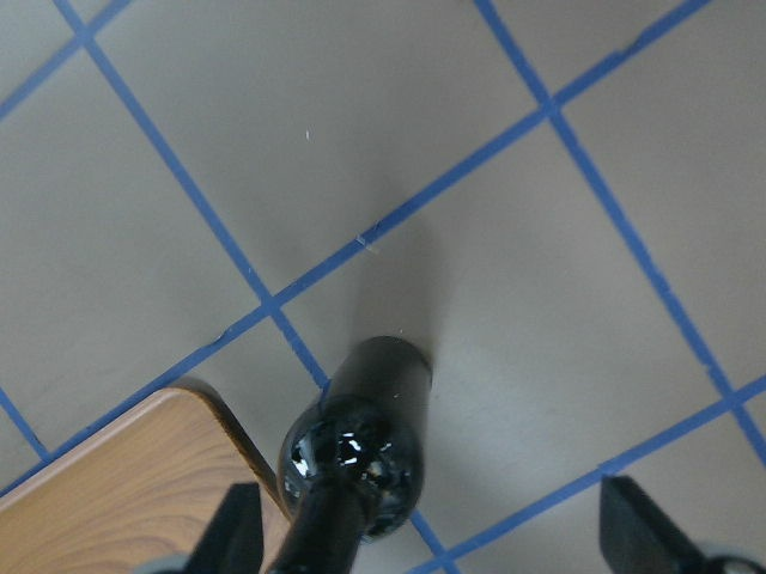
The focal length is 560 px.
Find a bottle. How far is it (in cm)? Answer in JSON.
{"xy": [350, 477], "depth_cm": 24.1}
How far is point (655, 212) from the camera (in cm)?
38.0
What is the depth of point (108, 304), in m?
0.443
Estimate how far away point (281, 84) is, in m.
0.399
